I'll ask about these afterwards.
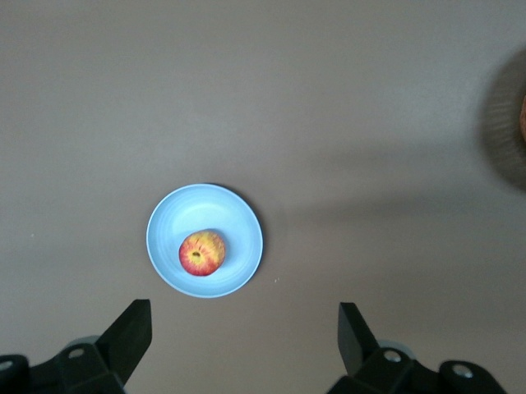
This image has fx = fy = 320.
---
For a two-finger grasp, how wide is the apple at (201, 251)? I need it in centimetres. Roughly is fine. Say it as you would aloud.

seven centimetres

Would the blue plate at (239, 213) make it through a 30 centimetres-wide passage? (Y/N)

Y

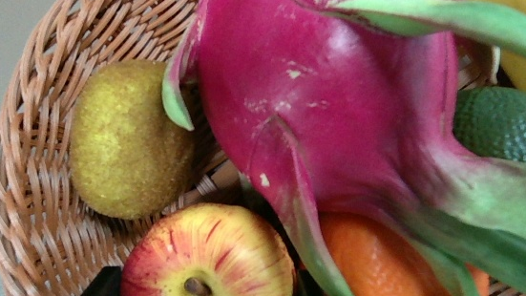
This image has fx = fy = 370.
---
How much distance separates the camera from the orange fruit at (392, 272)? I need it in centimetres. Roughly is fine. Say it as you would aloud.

thirteen centimetres

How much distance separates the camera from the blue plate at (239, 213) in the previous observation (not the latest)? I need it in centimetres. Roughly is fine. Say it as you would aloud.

fifty-four centimetres

